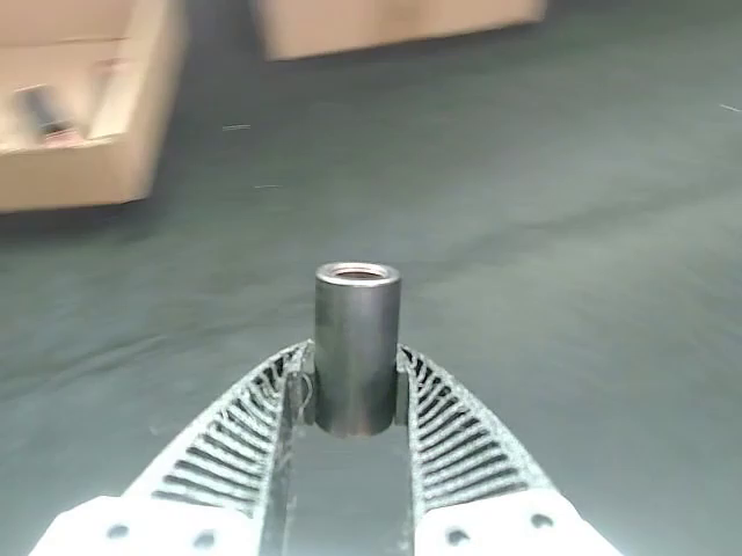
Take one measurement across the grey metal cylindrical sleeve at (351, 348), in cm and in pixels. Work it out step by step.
Physical span: about 1.8 cm
Endpoints: (315, 348), (395, 350)
Apparent span = sqrt((395 - 315)^2 + (350 - 348)^2) = 80 px
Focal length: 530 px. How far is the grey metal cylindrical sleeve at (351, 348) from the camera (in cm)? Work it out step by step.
Depth = focal length * physical span / apparent span = 530 * 1.8 / 80 = 11.9 cm
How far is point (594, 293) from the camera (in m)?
0.244
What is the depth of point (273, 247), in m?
0.260
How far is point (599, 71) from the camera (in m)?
0.339
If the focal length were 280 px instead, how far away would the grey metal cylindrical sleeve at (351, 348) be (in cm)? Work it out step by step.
Depth = focal length * physical span / apparent span = 280 * 1.8 / 80 = 6.3 cm
